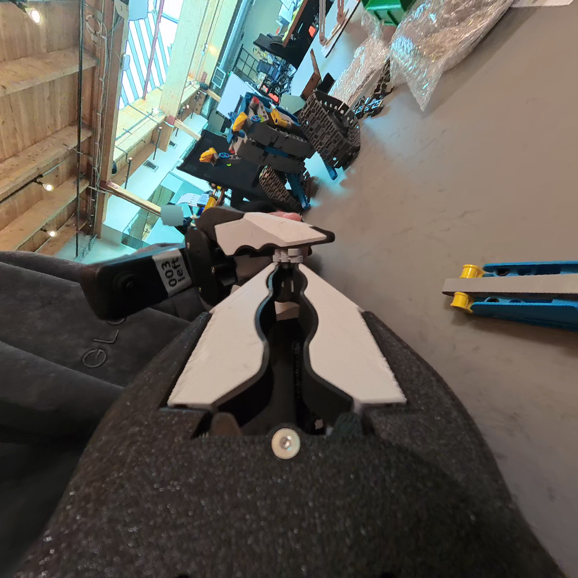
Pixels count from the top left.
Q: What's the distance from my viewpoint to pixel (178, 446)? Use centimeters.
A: It's about 5.1 cm away.
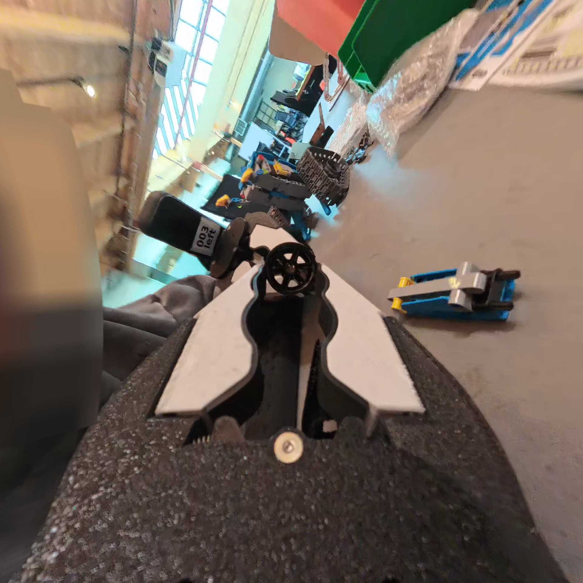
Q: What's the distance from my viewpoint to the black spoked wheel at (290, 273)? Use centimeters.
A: It's about 14.3 cm away.
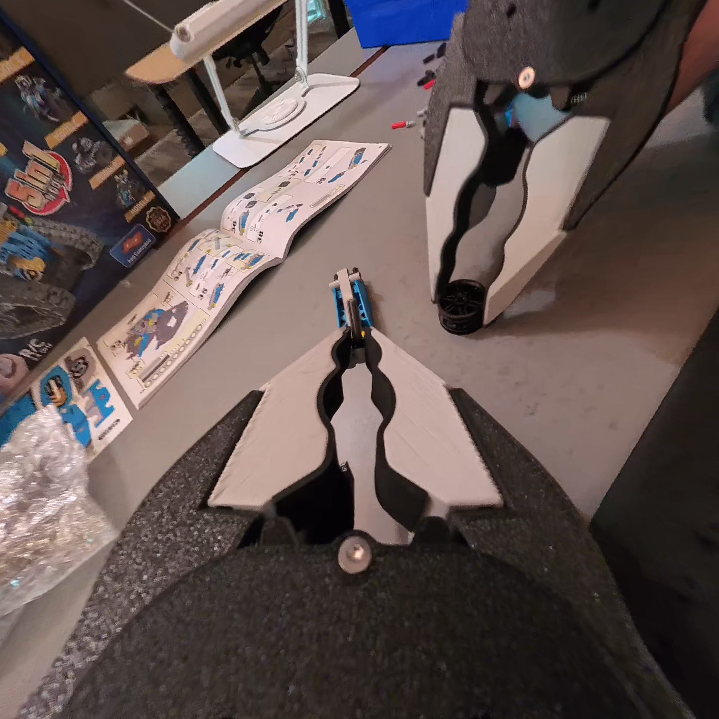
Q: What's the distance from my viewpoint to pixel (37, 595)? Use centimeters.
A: It's about 18.5 cm away.
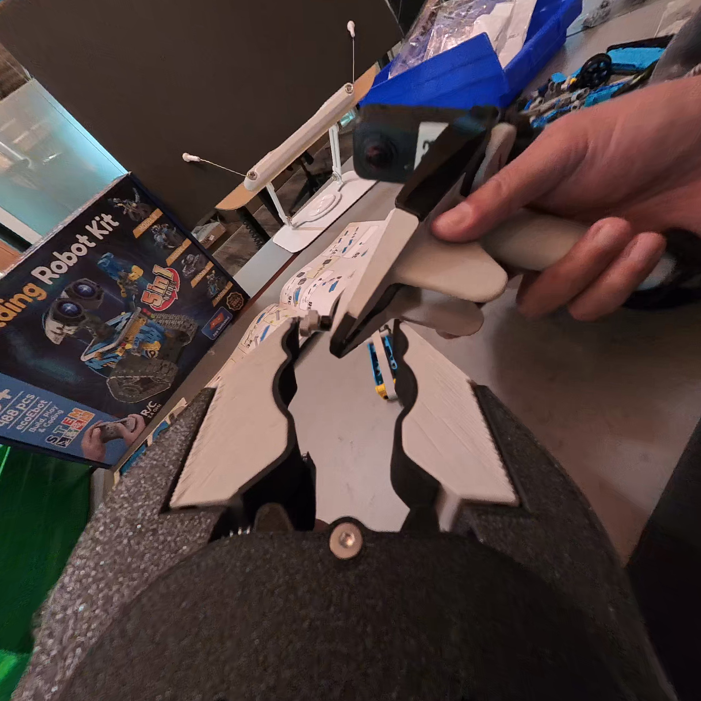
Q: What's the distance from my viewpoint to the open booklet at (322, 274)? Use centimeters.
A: It's about 40.5 cm away.
